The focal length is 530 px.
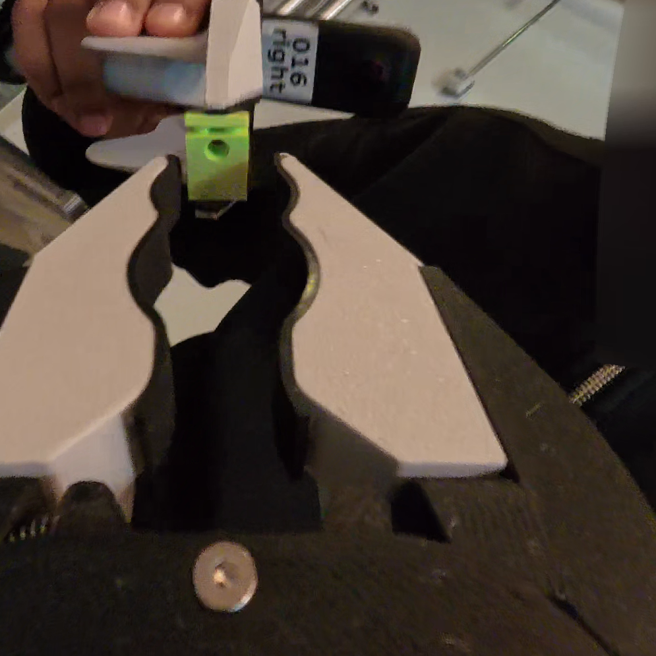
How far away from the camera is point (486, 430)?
77 millimetres

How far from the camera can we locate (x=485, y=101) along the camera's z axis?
8.642 feet

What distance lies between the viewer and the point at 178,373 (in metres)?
0.315

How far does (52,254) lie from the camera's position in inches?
3.50

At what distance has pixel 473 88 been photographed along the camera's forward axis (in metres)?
2.660

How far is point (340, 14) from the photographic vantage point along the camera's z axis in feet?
9.290

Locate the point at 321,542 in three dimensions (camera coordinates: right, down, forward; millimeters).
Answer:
(-2, 20, 60)

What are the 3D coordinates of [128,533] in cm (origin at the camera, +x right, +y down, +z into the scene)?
(-2.2, 2.1, 5.9)

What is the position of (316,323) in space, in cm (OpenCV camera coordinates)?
(-0.3, -0.2, 8.6)

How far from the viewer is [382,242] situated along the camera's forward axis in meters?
0.103

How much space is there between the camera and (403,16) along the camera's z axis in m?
2.816

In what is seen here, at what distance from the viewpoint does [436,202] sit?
1.138 feet
